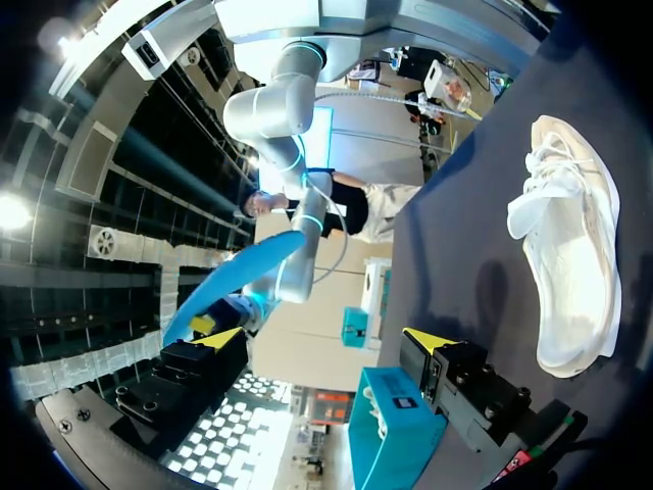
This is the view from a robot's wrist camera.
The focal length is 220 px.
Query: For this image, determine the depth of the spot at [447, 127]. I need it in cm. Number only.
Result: 174.5
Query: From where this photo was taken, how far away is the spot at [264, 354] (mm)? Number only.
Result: 2364
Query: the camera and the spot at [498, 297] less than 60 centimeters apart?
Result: Yep
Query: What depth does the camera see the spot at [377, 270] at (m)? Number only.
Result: 1.678
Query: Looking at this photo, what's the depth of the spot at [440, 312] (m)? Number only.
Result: 0.474
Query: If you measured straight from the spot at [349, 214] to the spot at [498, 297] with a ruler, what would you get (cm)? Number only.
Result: 106.1
